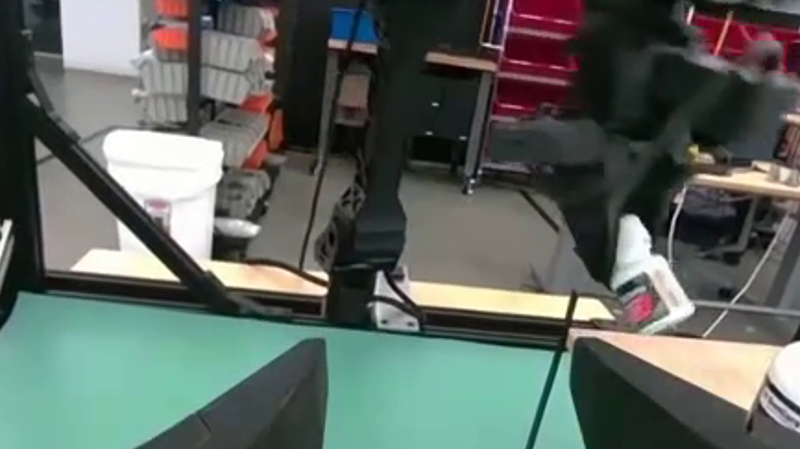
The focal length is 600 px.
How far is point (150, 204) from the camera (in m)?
2.37
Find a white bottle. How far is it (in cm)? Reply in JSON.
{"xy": [656, 303], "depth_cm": 35.8}
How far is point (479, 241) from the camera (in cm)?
357.8
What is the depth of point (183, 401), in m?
0.55
